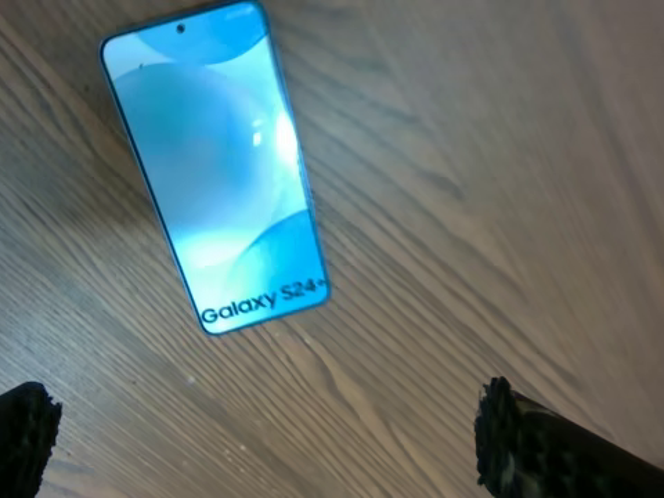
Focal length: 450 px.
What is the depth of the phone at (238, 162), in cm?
21.5
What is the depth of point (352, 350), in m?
0.278
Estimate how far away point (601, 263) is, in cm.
28.4
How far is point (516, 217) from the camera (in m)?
0.262
